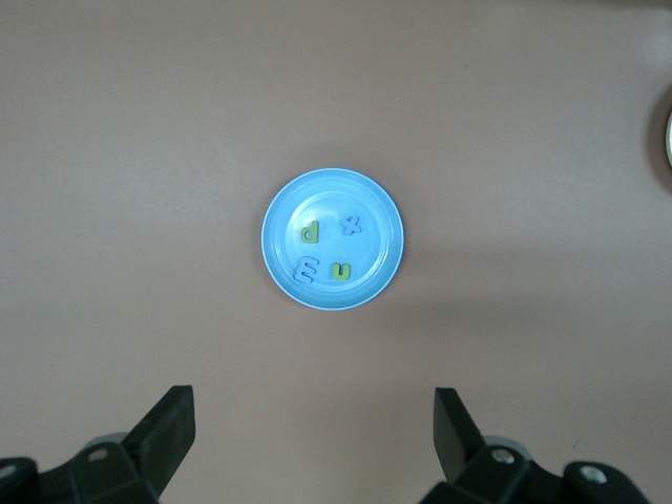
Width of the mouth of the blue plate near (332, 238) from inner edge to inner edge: 0.19 m
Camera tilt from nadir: 5 deg
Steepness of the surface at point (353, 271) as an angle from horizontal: 4 deg
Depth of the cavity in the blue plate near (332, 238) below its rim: 0.02 m
